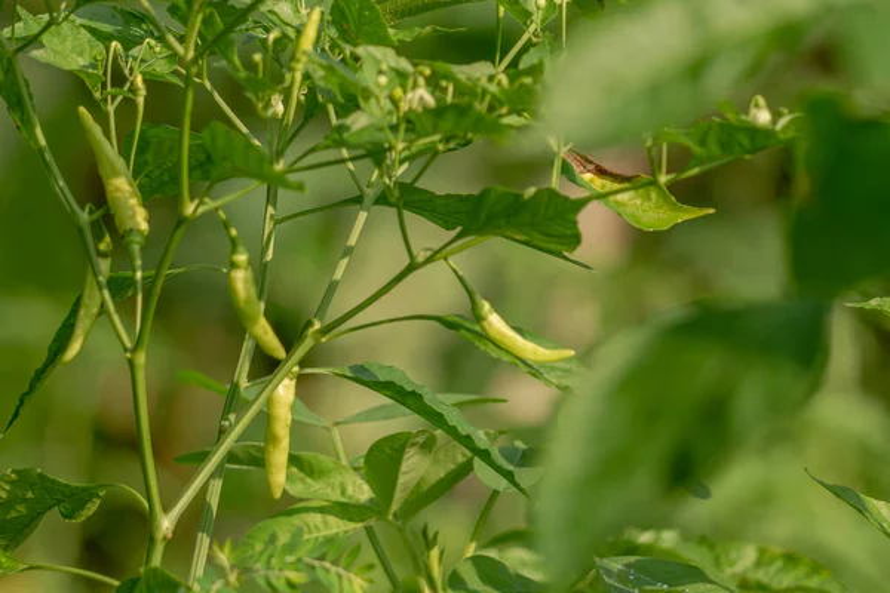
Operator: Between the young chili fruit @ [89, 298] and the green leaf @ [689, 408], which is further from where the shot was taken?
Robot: the young chili fruit
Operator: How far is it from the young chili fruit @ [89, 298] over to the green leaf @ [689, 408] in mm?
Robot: roughly 244 mm
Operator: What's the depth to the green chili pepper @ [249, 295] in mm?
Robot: roughly 565 mm
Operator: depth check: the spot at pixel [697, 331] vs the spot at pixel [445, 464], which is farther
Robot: the spot at pixel [445, 464]
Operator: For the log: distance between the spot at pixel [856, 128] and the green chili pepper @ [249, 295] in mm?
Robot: roughly 217 mm
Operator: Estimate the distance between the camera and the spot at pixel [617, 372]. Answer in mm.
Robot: roughly 417 mm
